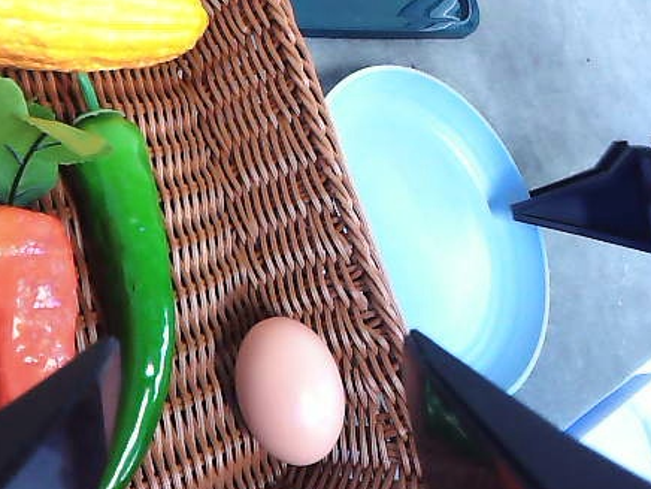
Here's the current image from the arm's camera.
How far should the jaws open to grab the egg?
0.045 meters
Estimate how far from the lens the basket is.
0.318 meters
